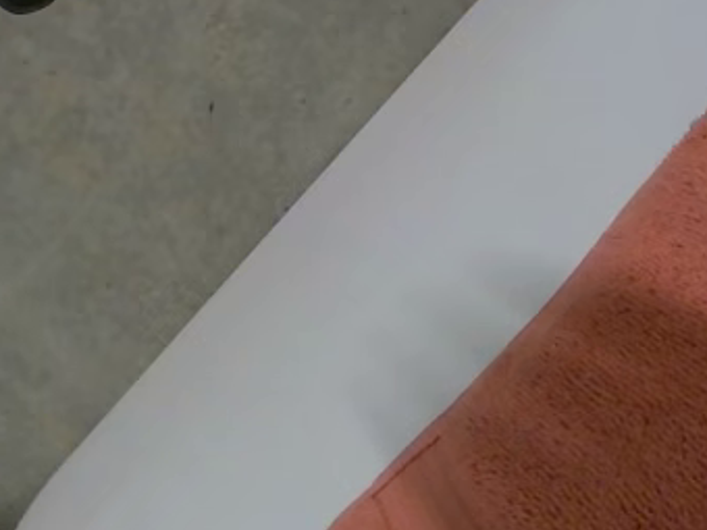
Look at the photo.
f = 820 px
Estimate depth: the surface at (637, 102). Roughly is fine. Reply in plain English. The depth of the surface at (637, 102) is 34 centimeters.
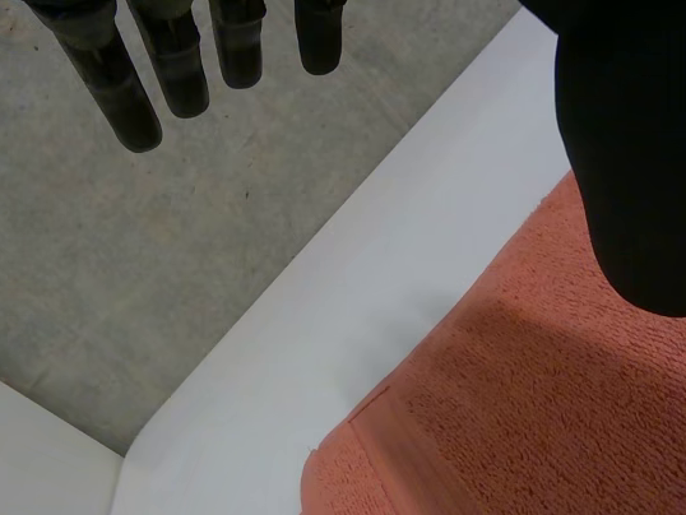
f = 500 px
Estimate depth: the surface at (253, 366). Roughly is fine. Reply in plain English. The depth of the surface at (253, 366) is 50 centimeters.
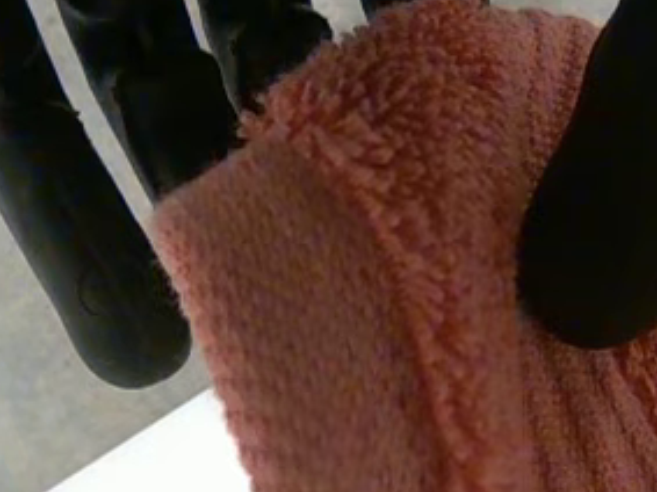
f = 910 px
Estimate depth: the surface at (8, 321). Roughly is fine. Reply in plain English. The depth of the surface at (8, 321) is 62 centimeters.
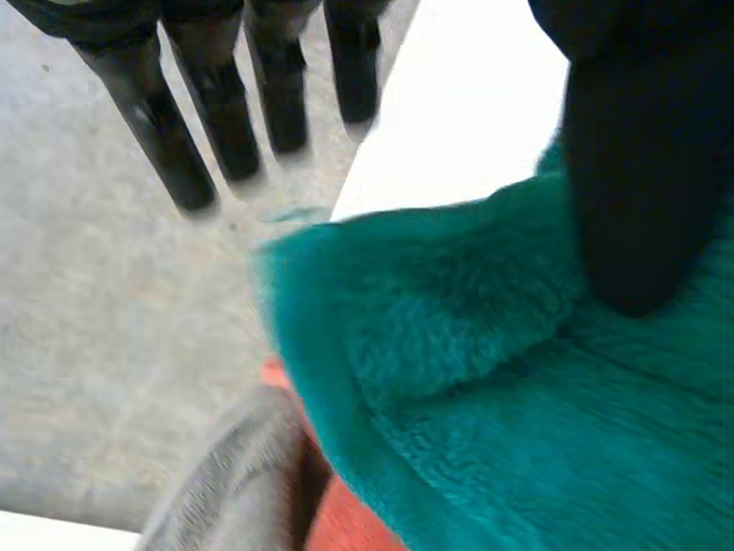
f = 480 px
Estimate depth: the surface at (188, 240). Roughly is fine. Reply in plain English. The depth of the surface at (188, 240) is 52 centimeters.
